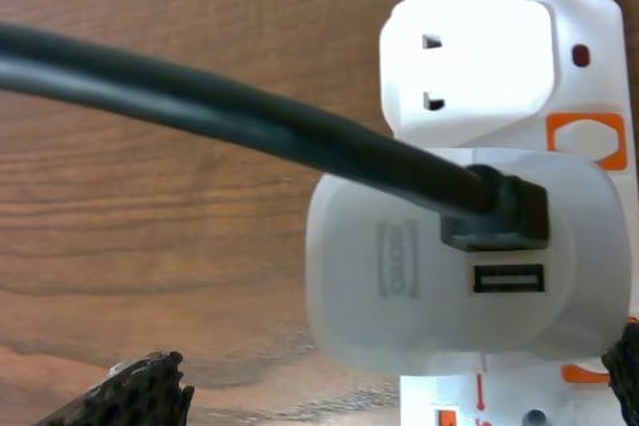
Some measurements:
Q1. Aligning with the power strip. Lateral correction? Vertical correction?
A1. Adjust 0.034 m to the right and 0.058 m up.

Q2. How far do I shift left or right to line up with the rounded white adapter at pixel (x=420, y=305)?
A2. It's 0.008 m to the right.

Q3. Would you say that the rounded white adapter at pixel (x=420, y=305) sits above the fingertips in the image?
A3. Yes.

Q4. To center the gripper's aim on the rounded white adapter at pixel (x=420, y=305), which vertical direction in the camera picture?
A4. Up, in its own frame.

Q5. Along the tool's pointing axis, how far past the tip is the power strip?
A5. Something like 0.052 m.

